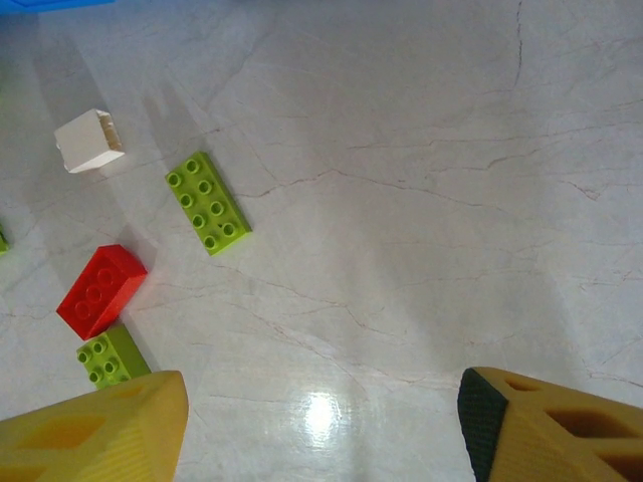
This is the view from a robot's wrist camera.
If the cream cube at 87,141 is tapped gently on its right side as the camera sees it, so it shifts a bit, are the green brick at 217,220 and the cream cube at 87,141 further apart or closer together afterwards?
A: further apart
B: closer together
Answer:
A
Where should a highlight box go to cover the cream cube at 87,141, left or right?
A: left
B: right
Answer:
A
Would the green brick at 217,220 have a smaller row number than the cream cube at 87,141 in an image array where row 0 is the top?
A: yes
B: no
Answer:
B
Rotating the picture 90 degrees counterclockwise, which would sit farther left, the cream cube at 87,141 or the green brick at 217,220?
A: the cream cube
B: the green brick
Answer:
A
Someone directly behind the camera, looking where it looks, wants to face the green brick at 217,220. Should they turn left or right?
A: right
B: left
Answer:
B
